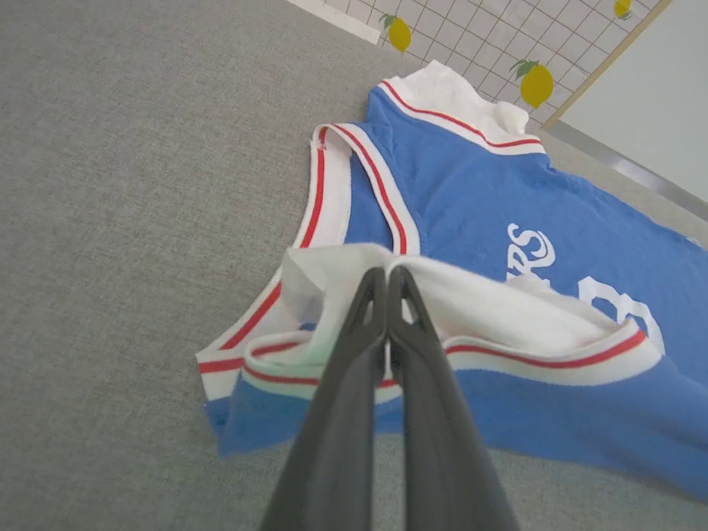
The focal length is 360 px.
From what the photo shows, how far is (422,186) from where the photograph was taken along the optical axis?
25.1cm

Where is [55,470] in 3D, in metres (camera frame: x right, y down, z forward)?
(-0.110, 0.076, 0.134)

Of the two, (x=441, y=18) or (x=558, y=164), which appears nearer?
(x=558, y=164)

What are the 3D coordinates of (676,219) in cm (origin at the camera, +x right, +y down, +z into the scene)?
(38.6, -5.5, 39.8)

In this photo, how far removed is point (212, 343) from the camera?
0.547ft

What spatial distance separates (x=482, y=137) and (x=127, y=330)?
292mm

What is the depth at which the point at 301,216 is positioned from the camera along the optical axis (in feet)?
0.690

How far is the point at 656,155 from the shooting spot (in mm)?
1054

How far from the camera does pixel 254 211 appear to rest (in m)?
0.202

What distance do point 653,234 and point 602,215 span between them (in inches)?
2.94

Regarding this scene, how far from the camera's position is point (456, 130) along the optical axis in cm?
29.0

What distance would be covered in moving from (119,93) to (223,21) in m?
0.117

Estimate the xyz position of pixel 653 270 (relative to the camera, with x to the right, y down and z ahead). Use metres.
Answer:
(0.272, 0.005, 0.306)

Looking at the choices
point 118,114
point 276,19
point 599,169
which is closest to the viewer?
point 118,114

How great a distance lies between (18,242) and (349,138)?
6.96 inches

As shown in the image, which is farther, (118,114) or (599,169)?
(599,169)

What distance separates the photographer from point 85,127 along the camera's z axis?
0.644ft

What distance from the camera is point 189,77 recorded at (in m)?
0.236

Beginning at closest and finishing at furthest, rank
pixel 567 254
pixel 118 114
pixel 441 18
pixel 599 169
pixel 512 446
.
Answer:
pixel 512 446
pixel 118 114
pixel 567 254
pixel 599 169
pixel 441 18

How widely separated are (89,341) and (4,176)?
96 millimetres

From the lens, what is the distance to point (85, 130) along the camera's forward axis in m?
0.196

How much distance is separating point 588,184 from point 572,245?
0.093 metres
